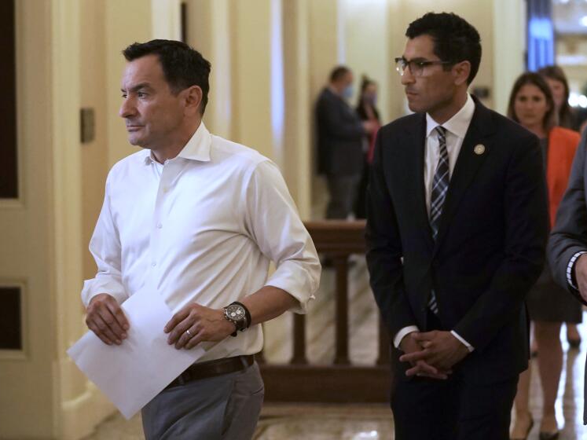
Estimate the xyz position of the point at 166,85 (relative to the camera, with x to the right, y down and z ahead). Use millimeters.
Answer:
(-301, -319, 2745)

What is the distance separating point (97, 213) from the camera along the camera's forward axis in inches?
237

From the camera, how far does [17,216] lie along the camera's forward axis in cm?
540

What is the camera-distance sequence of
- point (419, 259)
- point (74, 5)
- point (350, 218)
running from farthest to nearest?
point (350, 218) > point (74, 5) > point (419, 259)

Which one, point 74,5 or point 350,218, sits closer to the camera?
point 74,5

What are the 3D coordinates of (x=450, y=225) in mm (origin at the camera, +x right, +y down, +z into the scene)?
(435, 14, 3226)

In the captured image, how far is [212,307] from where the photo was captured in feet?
8.96

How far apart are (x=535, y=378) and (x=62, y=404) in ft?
9.92

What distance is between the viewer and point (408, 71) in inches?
129

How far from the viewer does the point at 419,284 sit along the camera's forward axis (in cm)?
326

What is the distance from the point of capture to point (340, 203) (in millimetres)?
12992

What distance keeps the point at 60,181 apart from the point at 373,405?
6.77 ft

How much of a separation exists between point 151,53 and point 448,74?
937mm

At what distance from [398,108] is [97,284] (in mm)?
14996

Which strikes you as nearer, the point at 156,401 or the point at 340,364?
the point at 156,401

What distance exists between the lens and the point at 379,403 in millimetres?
6197

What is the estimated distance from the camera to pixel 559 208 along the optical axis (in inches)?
120

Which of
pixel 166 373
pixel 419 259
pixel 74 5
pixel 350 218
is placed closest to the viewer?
pixel 166 373

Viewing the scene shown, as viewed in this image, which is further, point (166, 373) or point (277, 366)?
point (277, 366)

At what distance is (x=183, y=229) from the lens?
2751 mm

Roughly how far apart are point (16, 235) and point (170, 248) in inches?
113

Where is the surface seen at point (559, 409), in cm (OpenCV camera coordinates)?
(139, 100, 611)

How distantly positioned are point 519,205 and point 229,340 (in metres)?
0.96
